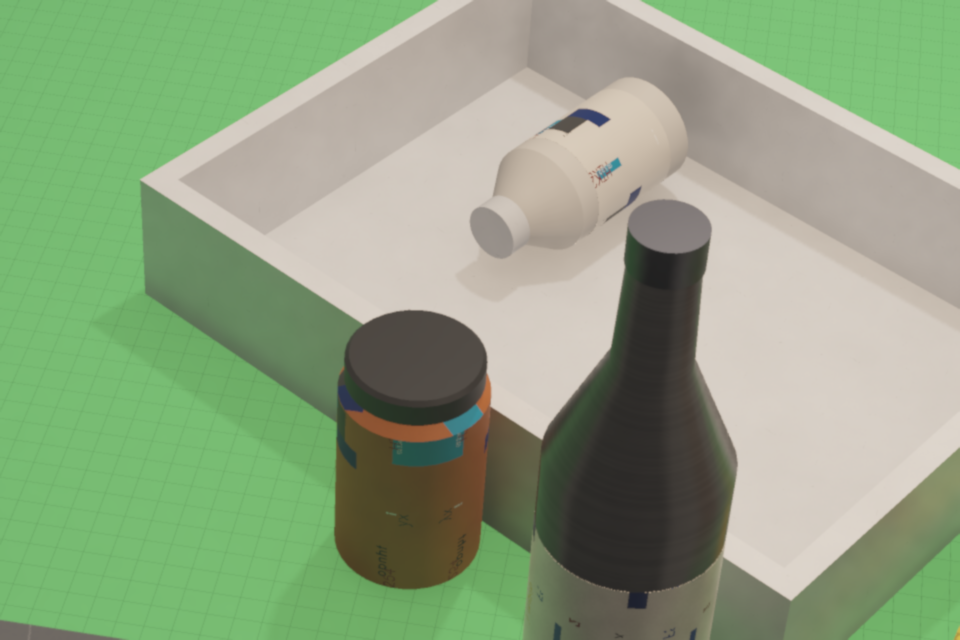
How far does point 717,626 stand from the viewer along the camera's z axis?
113.3 cm

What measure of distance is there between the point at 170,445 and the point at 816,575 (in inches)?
12.99

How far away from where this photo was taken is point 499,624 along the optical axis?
117.0cm

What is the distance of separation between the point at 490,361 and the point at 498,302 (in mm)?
45

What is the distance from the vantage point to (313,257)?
1.349 meters

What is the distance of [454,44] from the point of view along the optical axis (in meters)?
1.413

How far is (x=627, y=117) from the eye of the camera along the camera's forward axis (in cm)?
135.8

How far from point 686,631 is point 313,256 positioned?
407 millimetres

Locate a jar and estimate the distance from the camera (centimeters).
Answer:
[411,449], 111.5 centimeters

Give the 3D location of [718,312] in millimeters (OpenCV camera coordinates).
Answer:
(123, -4, 1334)

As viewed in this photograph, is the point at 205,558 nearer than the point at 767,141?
Yes

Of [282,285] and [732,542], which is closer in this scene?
[732,542]

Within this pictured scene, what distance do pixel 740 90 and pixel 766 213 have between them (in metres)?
0.070

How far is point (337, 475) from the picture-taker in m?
1.162

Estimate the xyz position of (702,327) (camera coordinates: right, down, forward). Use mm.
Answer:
(114, 4, 1324)

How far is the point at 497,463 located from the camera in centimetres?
118.6

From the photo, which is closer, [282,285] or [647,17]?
[282,285]

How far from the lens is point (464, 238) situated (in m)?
1.367
